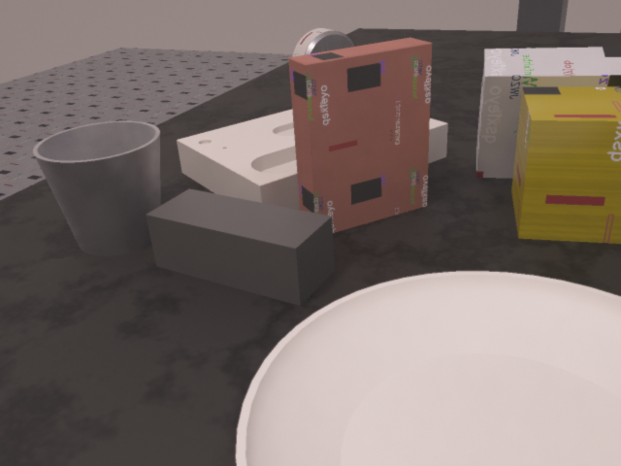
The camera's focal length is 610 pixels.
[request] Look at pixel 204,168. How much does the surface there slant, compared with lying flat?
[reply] Approximately 90 deg.
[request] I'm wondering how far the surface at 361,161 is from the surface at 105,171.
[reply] Approximately 180 mm.
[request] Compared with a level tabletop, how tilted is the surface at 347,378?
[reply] Approximately 25 deg.
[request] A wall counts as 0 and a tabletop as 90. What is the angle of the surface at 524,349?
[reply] Approximately 67 deg.
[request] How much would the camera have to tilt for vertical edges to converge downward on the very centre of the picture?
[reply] Approximately 62 deg.
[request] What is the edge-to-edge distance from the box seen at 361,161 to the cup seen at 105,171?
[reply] Approximately 98 mm.
